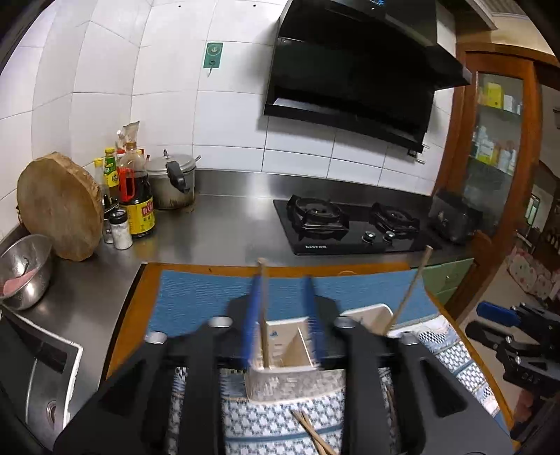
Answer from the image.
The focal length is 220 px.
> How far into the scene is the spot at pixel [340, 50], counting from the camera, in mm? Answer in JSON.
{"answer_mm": 673}
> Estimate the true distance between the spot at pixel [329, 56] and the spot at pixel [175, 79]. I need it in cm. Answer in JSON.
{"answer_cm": 66.8}
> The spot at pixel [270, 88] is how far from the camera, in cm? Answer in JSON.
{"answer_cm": 74.7}
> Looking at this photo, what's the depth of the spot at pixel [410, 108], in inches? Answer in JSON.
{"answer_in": 33.5}
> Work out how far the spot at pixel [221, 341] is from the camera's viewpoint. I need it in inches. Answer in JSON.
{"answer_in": 2.7}
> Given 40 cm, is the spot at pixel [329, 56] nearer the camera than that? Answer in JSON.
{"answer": false}
